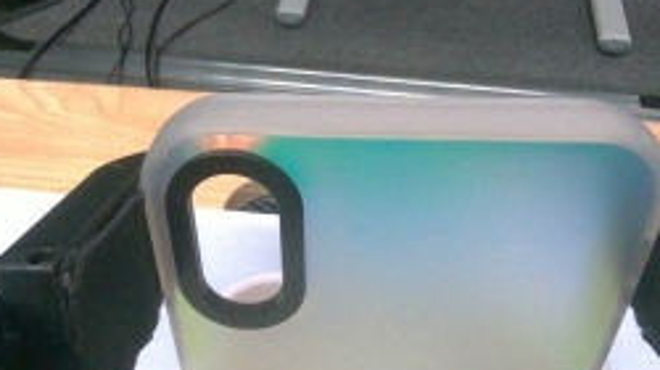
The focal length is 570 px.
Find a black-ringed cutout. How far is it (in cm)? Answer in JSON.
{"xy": [283, 188], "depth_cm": 7.2}
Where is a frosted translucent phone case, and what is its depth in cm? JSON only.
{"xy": [473, 207], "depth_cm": 7.3}
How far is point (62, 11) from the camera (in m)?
1.419
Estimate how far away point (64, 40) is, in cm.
135.2
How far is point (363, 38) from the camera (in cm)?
134.2
